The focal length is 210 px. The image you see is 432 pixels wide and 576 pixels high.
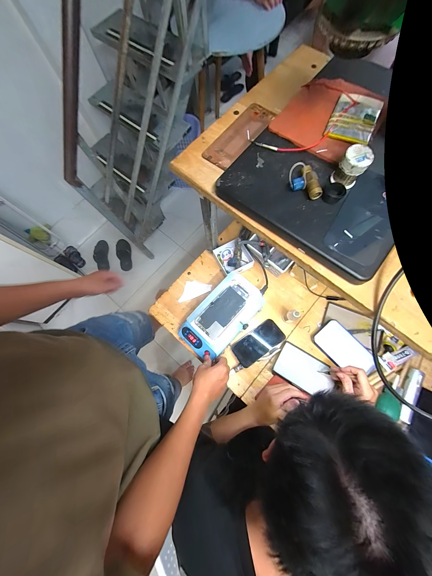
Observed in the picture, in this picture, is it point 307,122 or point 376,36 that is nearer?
point 376,36

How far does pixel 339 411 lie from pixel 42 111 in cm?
203.9

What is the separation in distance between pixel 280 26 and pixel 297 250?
4.595 feet

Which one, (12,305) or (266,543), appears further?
(12,305)

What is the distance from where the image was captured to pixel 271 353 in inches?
24.97

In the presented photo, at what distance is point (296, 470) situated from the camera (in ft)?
0.81

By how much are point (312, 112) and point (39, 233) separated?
181.6cm

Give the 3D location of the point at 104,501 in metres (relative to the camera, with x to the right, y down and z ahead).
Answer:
(-0.123, 0.236, 0.233)

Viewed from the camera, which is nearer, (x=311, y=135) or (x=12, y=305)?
(x=311, y=135)

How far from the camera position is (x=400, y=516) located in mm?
212

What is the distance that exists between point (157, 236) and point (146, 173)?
44.7cm

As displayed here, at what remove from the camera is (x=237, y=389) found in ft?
2.04

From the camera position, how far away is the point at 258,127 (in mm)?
366

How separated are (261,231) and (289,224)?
0.04m

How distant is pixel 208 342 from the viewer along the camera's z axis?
553mm

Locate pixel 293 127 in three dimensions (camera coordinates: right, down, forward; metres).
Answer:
(0.121, -0.252, 0.331)

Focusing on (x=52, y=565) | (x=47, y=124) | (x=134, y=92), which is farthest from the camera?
(x=47, y=124)

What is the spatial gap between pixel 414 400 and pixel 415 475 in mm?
456

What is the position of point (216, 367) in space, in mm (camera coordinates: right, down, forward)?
(1, 193, 513)

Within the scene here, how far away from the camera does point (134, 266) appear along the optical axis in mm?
1547

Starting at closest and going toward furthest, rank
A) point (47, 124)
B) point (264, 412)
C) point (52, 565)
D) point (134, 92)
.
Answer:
point (52, 565)
point (264, 412)
point (134, 92)
point (47, 124)

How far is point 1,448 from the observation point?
182 millimetres

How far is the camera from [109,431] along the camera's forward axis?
11.58 inches
